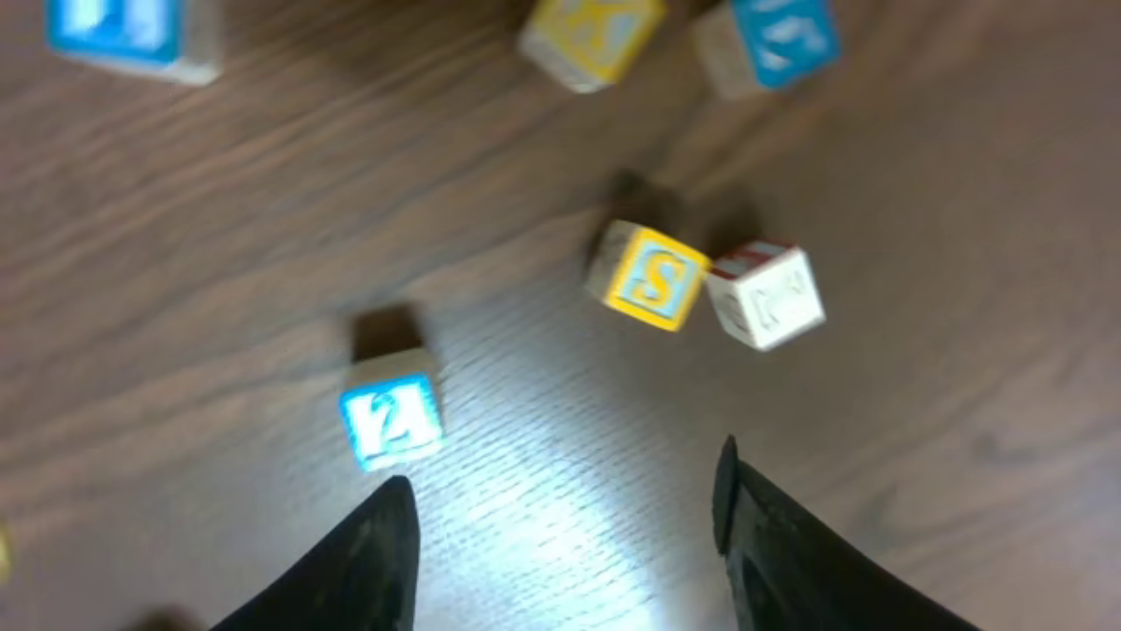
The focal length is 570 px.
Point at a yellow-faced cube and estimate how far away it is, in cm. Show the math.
Position in the image: (648, 272)
Opposite edges: (598, 254), (696, 296)
Apparent span = √((696 − 598)² + (296 − 254)²) = 107 px
Actual span ≈ 3.9 cm
Distance = focal length × actual span / apparent span = 570 × 3.9 / 107 = 20.8 cm
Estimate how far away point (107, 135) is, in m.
0.18
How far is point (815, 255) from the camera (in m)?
0.24
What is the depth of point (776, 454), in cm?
26.4
